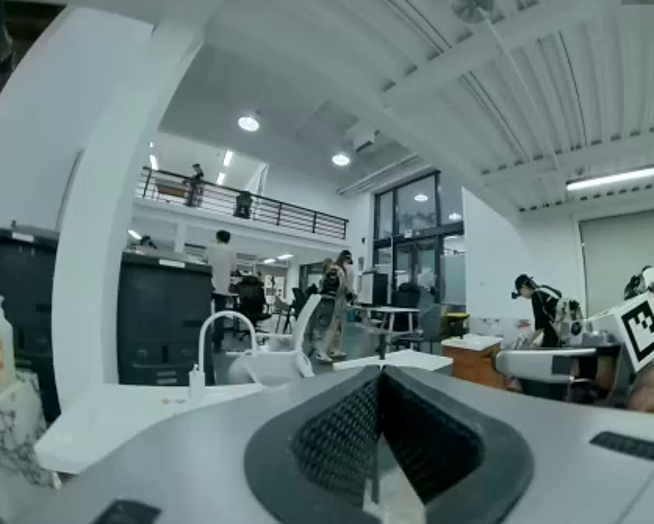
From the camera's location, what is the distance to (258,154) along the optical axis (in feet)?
20.070

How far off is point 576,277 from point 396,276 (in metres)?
4.700

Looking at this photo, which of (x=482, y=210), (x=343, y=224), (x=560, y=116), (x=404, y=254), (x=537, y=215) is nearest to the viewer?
(x=560, y=116)

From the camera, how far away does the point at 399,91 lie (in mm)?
1632

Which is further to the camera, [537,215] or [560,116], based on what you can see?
[537,215]

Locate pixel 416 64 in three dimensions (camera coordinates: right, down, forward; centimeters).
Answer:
(64.2, -157.6, 143.7)

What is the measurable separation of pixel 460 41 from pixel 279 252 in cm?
704.5

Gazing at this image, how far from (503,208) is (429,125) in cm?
234.8

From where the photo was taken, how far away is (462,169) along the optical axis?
2.483 metres

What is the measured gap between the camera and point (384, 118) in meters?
1.837

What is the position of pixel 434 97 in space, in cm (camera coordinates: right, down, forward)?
(91.4, -150.7, 171.9)

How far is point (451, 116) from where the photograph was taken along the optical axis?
189.8cm

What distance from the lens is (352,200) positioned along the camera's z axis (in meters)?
8.506

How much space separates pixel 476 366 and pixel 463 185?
7.715ft

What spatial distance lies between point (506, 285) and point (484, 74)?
409.4cm

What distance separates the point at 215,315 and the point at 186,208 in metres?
6.343

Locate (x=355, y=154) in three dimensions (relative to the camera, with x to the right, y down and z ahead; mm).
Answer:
(759, -3128, 6432)

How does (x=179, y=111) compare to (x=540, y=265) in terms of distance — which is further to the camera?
(x=179, y=111)

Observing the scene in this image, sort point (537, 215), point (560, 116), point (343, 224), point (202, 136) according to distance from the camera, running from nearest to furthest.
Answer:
point (560, 116) < point (537, 215) < point (202, 136) < point (343, 224)

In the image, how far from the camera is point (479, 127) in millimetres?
1946

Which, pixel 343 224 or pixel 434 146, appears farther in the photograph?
pixel 343 224

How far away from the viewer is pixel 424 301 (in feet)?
11.741

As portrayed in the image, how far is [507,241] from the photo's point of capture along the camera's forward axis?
400.0 cm
